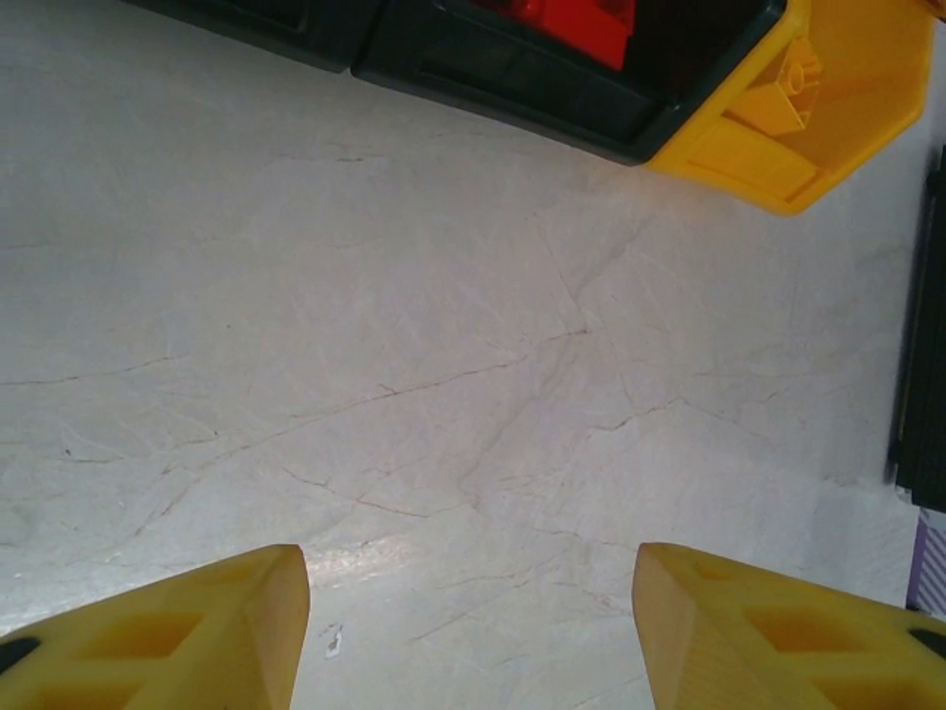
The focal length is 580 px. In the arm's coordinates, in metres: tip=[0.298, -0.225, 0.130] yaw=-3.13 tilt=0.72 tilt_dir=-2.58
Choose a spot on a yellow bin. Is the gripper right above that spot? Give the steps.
Yellow bin: at (832, 85)
Spot straight below the gripper: (254, 442)
Error right in the picture ≈ 0.258 m
Error up in the picture ≈ 0.142 m
Picture right, in the arm's axes = (cos(yaw), sin(yaw)) = (cos(-3.13), sin(-3.13)) = (-1.000, -0.012)
Picture up, in the arm's axes = (-sin(yaw), cos(yaw)) = (0.012, -1.000)
Move = error right × picture right + error up × picture up = 0.258 × (-1.000, -0.012) + 0.142 × (0.012, -1.000) = (-0.256, -0.145) m
Target = tip + move = (0.298, -0.225) + (-0.256, -0.145) = (0.042, -0.370) m
Length of the move = √((-0.256)² + (-0.145)²) = 0.294 m
Lined up (within 0.02 m)? 0.294 ≥ 0.02, so no
